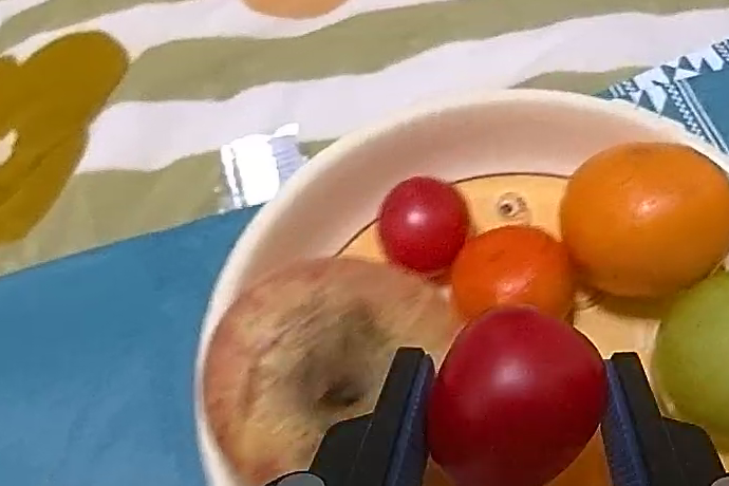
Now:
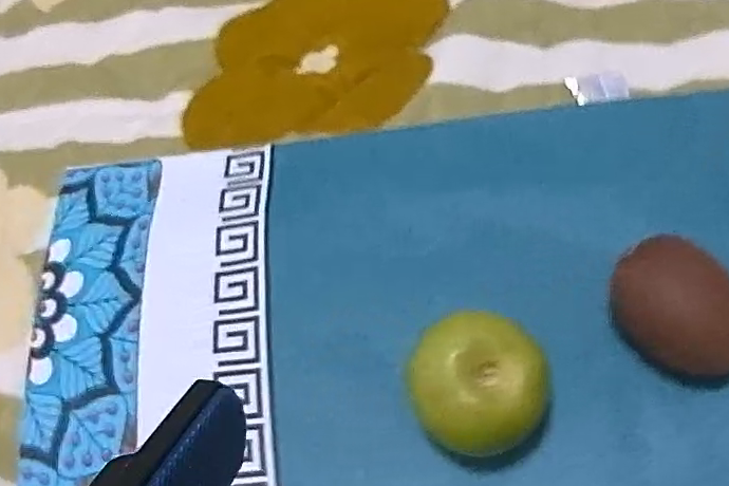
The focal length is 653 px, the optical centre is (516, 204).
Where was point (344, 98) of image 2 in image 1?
[20, 189]
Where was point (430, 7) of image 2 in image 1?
[108, 67]
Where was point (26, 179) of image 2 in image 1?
out of view
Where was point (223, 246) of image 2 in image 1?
out of view
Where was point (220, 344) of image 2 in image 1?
out of view
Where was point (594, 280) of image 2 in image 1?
out of view
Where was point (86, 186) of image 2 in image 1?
out of view
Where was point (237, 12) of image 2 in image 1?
out of view
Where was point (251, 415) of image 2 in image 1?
out of view
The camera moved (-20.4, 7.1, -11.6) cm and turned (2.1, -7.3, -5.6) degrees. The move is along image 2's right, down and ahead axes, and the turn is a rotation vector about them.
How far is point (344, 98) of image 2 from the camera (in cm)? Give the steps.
In image 1: (20, 189)
Lens distortion: too large to triangulate
Depth ≈ 59.5 cm
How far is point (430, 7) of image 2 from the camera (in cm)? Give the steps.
In image 1: (108, 67)
Lens distortion: too large to triangulate
Depth ≈ 66.5 cm
